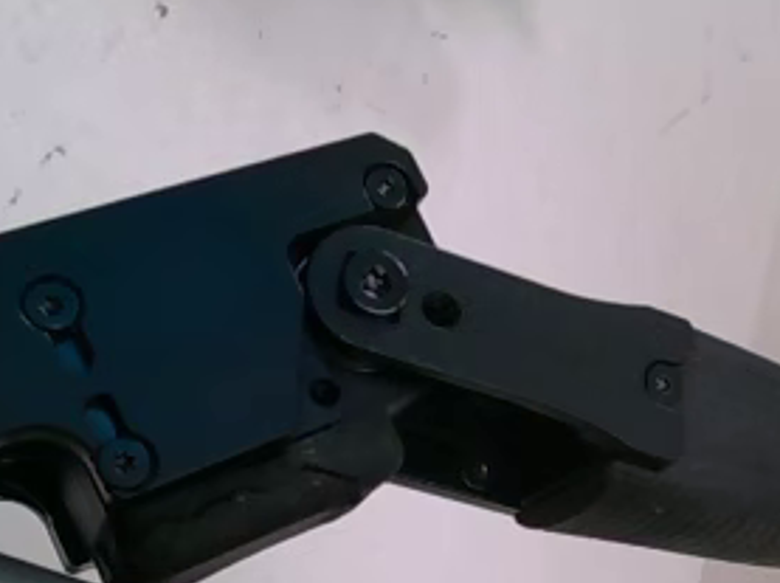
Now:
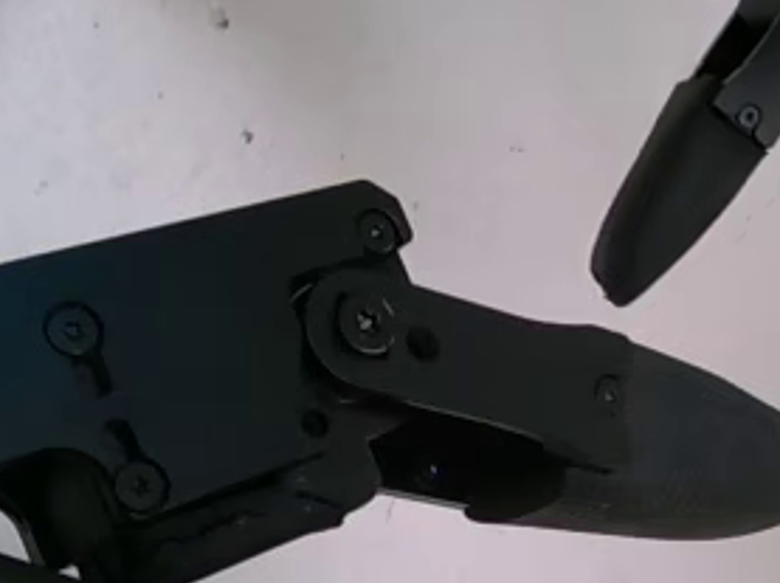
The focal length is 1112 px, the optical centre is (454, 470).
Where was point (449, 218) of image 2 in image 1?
[375, 103]
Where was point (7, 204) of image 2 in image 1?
out of view
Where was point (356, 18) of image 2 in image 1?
out of view
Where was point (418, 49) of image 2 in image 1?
out of view
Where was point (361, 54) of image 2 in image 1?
out of view
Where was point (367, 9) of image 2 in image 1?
out of view
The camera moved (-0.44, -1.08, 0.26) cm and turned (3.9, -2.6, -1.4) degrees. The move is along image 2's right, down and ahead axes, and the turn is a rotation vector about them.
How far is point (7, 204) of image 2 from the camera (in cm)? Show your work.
Same point in image 1: out of view, so can't triangulate
Depth: about 19.7 cm
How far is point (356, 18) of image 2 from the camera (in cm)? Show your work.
Same point in image 1: out of view, so can't triangulate
Depth: about 28.1 cm
